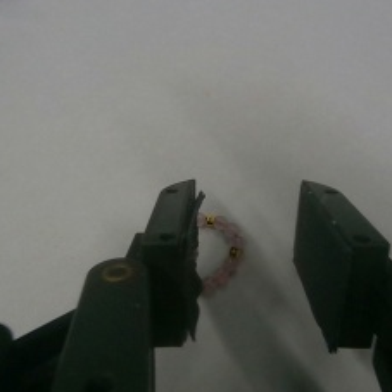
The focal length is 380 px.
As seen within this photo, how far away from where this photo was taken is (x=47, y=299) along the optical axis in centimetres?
11.9

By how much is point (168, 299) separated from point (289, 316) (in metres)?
0.049

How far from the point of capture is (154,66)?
0.524 feet

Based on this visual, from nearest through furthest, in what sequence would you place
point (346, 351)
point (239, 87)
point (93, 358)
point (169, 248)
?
point (93, 358) < point (169, 248) < point (346, 351) < point (239, 87)

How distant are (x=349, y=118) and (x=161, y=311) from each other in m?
0.103

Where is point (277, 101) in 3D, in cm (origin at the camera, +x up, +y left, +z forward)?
(3.7, -3.2, 14.4)

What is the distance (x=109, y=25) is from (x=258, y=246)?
126 millimetres

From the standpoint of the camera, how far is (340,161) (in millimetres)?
129

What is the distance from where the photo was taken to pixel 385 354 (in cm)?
6.5

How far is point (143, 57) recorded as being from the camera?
6.41 inches

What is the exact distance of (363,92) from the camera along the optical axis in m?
0.142

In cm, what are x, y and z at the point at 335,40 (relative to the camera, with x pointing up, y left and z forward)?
(6.6, -5.9, 15.6)

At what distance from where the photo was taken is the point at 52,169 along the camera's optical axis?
14.1cm

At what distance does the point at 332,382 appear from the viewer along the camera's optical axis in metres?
0.099

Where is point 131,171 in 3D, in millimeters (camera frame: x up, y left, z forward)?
(9, 23, 137)

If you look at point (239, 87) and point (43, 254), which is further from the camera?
point (239, 87)

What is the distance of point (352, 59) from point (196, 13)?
0.074 meters

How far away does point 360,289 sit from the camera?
7.0 cm

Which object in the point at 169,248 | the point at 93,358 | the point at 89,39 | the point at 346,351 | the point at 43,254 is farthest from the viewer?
the point at 89,39

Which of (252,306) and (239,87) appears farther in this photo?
(239,87)

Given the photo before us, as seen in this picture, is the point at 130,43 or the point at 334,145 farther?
the point at 130,43

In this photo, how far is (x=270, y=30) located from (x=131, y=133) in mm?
77

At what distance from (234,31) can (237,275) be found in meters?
0.109
